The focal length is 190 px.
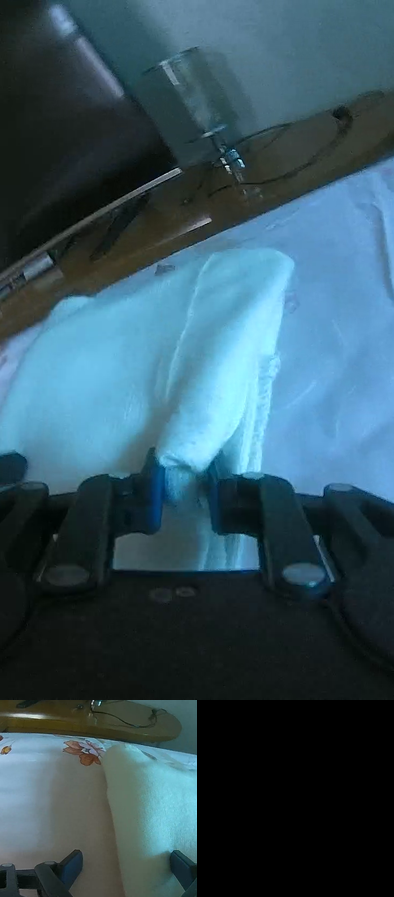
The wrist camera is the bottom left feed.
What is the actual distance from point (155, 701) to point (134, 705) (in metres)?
0.153

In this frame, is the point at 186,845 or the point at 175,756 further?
the point at 175,756

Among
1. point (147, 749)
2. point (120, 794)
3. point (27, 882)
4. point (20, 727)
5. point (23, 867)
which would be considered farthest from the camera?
point (20, 727)

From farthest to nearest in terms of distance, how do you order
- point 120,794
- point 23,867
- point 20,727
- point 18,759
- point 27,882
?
1. point 20,727
2. point 18,759
3. point 120,794
4. point 23,867
5. point 27,882

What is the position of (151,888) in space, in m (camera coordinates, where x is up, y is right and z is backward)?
(-0.061, 0.035, -0.117)

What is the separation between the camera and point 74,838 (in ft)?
0.537

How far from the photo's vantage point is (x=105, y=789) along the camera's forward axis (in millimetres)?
219

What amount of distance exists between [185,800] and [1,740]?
24.9cm

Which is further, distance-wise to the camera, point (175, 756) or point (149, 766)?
point (175, 756)

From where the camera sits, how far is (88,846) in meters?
0.162

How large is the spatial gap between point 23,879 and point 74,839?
7.5cm

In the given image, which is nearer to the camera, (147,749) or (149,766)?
(149,766)

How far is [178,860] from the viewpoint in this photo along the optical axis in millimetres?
113

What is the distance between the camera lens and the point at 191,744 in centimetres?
109.6

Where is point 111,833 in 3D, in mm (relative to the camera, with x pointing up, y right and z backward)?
(-32, 12, -177)

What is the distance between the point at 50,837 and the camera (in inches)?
6.21

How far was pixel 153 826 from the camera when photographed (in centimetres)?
14.0

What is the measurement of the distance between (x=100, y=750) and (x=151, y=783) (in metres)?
0.130

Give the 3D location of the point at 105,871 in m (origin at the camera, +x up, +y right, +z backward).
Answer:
(-0.059, 0.004, -0.149)

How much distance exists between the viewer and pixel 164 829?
5.53 inches

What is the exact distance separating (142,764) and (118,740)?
1.417 ft

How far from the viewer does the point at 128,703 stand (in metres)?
0.821
